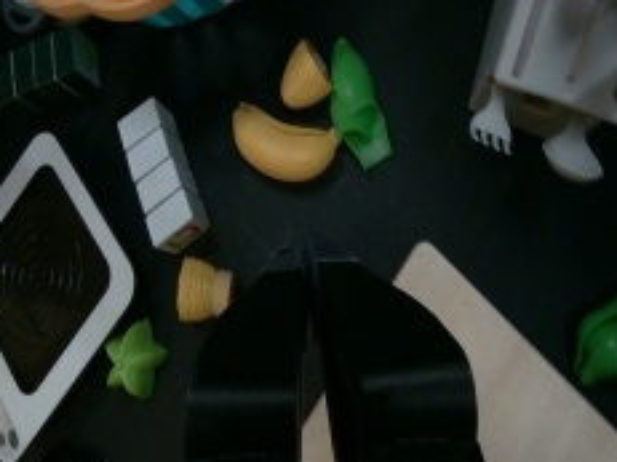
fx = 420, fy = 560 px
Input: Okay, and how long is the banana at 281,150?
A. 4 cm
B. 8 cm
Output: B
